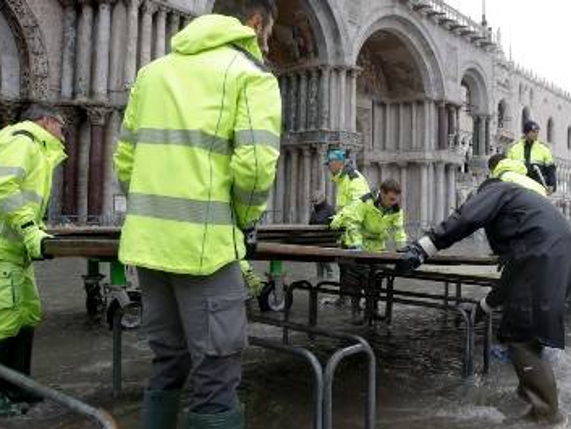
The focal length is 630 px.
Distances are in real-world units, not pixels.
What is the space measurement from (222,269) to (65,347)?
378 cm

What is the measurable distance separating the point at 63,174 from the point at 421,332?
1087cm

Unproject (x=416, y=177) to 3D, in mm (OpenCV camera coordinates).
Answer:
(5606, -1580, 26140)

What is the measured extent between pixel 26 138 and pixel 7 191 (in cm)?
39

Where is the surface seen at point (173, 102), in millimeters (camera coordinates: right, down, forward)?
(-440, -453, 2634)

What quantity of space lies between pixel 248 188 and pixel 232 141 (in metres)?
0.22

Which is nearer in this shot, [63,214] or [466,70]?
[63,214]

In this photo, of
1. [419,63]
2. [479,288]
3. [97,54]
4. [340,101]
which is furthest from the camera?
[419,63]

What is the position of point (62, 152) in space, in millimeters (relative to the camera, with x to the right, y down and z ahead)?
(-1443, -405, 4379)

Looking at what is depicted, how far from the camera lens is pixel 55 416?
3.97 meters

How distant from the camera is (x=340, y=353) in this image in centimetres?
312

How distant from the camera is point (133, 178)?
2.68m

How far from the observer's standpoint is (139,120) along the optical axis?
2.80 metres

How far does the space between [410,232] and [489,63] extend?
10.0 metres

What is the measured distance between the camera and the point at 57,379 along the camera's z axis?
482 cm

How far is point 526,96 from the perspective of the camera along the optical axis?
49440mm

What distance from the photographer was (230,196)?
268 cm

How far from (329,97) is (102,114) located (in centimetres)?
820

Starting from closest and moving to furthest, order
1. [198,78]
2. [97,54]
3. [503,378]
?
1. [198,78]
2. [503,378]
3. [97,54]

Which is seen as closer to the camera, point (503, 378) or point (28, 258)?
point (28, 258)

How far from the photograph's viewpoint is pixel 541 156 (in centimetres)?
939

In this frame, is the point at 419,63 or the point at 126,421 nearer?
the point at 126,421

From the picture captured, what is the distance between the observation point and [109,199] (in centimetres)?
1511
